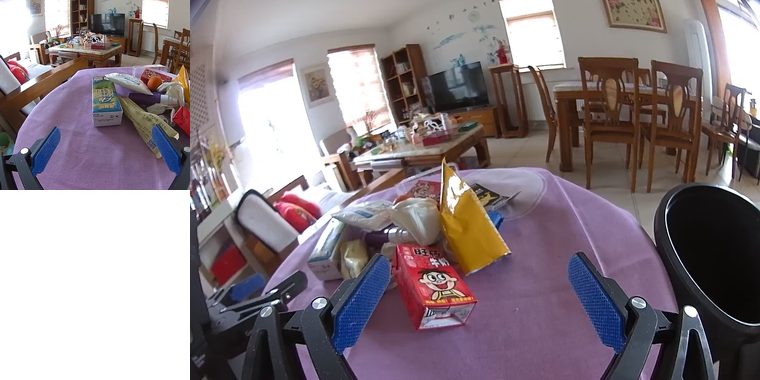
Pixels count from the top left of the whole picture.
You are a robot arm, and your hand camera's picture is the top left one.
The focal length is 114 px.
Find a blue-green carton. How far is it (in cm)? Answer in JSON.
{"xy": [105, 102], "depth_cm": 19.9}
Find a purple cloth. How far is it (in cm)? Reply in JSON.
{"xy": [90, 156], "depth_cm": 15.6}
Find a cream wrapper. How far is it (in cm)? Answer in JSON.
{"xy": [145, 121], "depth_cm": 17.4}
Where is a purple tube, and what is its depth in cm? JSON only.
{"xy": [145, 98], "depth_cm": 22.0}
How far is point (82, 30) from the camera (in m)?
3.56
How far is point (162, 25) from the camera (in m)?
2.67
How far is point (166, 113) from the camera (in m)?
0.20
